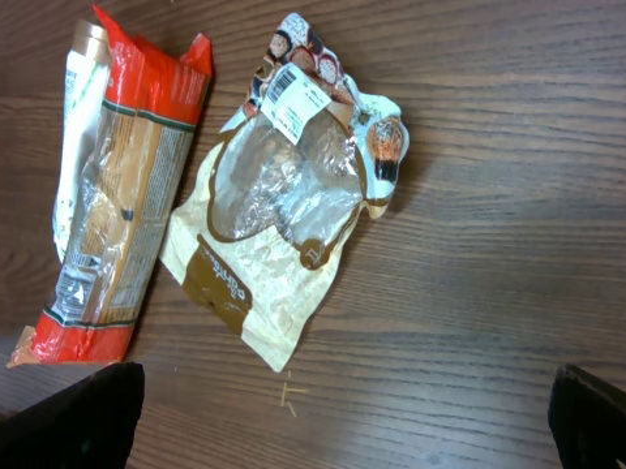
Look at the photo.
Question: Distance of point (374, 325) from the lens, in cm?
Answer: Roughly 30.0 cm.

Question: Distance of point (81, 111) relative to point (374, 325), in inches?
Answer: Roughly 11.2 in.

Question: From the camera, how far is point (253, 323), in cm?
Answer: Roughly 32.4 cm.

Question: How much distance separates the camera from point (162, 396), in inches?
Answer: Roughly 15.7 in.

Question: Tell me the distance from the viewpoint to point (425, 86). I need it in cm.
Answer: Roughly 27.0 cm.

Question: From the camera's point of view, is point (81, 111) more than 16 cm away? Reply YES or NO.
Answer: YES.

